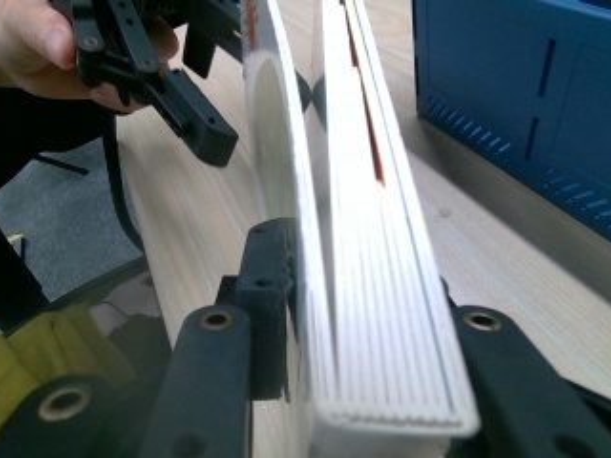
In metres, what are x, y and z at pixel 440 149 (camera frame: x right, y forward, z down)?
(0.078, 0.243, -0.046)

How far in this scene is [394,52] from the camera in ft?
1.067

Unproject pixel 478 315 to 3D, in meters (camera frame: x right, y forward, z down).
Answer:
(0.031, 0.076, 0.016)

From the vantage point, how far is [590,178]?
17.5 cm

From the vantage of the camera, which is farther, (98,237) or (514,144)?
(98,237)

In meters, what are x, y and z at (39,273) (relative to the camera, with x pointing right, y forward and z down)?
(-0.962, 1.450, 0.162)

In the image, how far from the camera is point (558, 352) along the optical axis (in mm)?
160

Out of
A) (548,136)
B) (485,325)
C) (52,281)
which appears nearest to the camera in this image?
(485,325)

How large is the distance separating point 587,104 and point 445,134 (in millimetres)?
94

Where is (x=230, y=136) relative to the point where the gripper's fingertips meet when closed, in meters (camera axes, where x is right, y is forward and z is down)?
(-0.034, 0.050, -0.043)

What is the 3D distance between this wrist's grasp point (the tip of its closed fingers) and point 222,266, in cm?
12.3

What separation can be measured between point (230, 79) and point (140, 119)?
0.281 feet

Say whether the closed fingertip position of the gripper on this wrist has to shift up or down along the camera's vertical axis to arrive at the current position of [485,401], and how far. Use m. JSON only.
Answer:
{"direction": "down", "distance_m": 0.017}

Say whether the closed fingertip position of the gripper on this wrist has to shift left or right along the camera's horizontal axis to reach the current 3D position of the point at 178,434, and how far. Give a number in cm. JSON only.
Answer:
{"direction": "left", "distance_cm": 1.9}

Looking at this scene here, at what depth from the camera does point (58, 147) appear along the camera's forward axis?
5.137 feet

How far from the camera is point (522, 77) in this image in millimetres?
179

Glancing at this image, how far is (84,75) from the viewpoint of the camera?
0.165 meters

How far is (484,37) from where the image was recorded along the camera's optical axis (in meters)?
0.186

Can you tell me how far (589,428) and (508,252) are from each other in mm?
151

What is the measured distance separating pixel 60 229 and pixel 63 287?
12.46 inches

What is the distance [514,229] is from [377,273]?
0.156 meters

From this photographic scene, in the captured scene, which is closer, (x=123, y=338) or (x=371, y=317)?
(x=371, y=317)

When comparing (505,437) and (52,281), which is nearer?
(505,437)

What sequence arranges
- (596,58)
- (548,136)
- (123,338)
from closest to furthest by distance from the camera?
(596,58)
(548,136)
(123,338)

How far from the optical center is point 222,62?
0.384 m

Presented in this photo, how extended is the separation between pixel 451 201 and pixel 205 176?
158 mm

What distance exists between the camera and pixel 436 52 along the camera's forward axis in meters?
0.220
